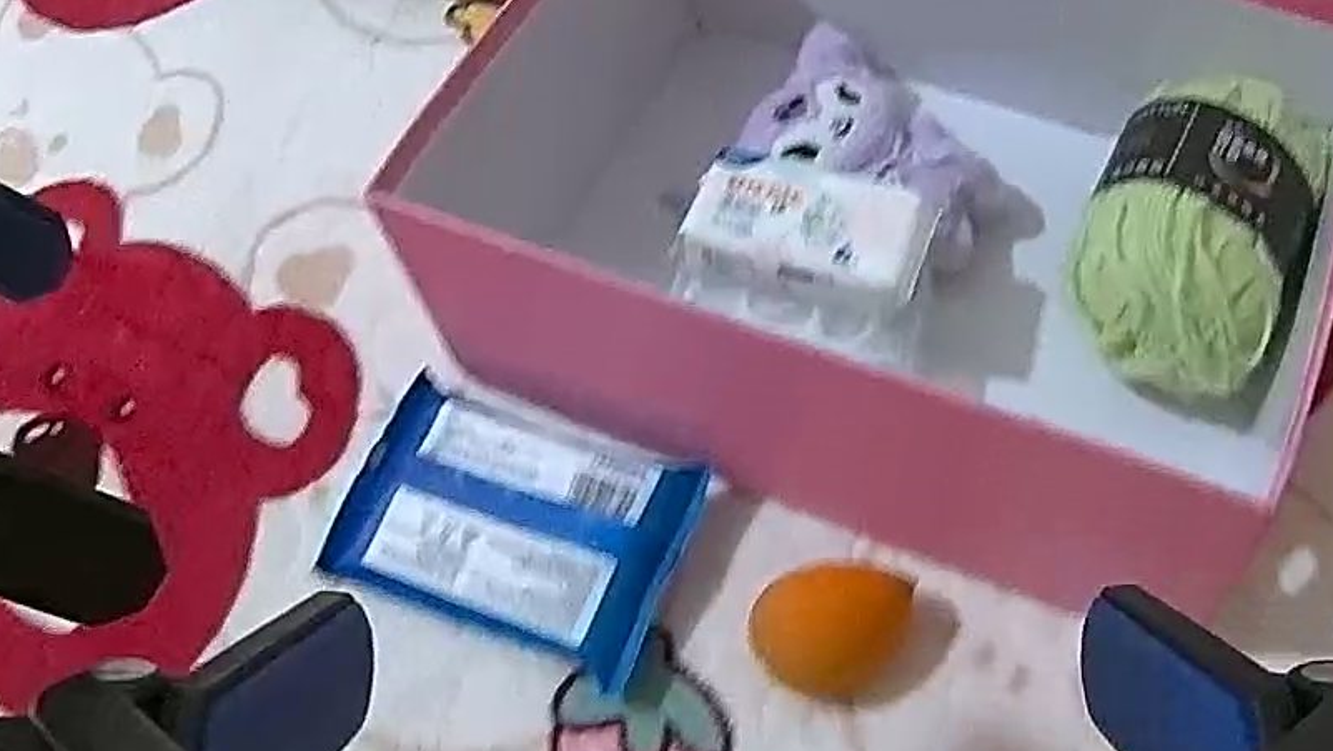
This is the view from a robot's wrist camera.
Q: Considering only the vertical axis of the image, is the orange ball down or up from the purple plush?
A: Down.
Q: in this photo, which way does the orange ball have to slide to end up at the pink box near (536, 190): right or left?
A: Left.
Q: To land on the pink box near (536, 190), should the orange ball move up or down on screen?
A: Up.
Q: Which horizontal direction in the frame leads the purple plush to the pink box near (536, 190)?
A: Left.
